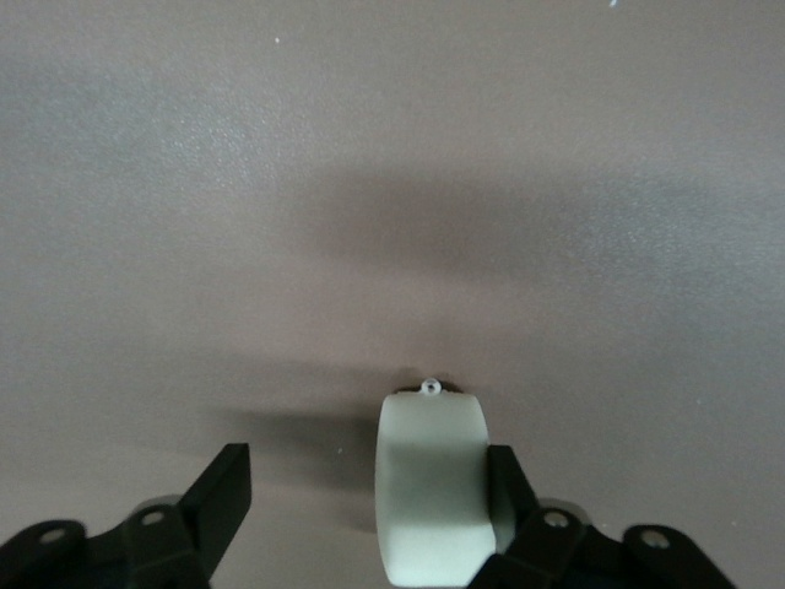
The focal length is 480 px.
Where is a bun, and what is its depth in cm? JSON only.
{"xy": [428, 485], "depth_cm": 13.4}
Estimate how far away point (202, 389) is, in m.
0.163
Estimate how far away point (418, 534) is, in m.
0.132
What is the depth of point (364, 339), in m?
0.161
